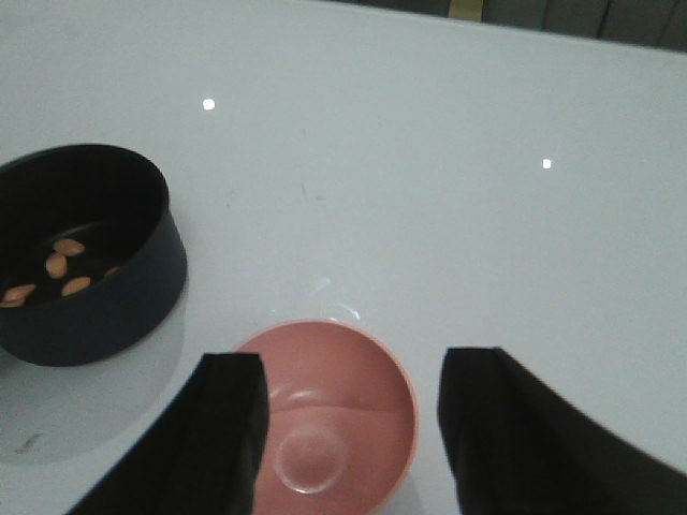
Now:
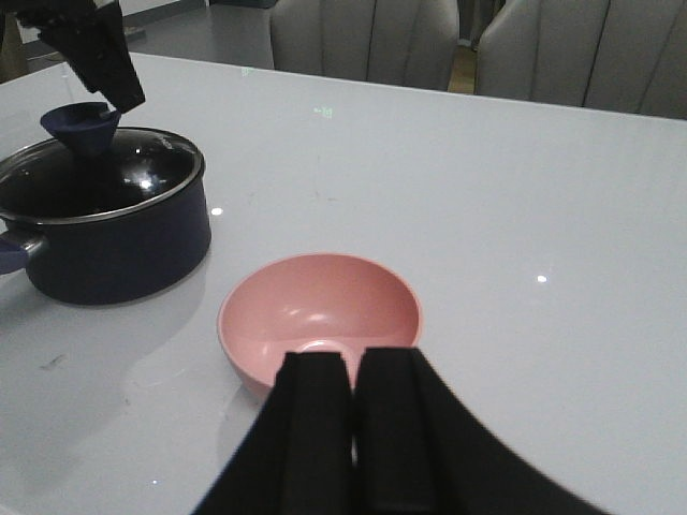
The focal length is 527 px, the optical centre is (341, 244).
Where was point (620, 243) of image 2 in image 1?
[639, 257]
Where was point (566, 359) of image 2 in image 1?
hidden
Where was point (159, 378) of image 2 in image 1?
hidden
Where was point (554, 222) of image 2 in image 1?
[566, 228]
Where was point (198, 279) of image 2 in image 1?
[176, 322]
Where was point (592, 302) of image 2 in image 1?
[603, 344]
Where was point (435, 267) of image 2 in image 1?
[433, 298]
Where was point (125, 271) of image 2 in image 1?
[92, 337]
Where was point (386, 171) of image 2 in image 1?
[381, 154]
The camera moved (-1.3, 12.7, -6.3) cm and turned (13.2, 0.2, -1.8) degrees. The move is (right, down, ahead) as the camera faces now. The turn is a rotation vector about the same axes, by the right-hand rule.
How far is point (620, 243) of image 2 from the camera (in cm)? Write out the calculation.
Same point in image 1: (639, 257)
Lens distortion: small
With the camera's turn undone = (639, 257) rotated by (-13.2, -0.2, 1.8) degrees = (644, 391)
Parallax in y = 391 - 243 = 148 px
Pixels from centre = 391 - 244 = 147 px
Depth = (focal length * move down - pixels from centre * move ahead) / parallax = (527 * 12.7 - 147 * (-6.3)) / 148 = (6692.9 - (-926.1)) / 148 = 7619 / 148 = 51.5 cm
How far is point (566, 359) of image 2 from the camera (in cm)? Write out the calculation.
Same point in image 1: hidden, so can't triangulate
Depth by eye ~ 39.3 cm
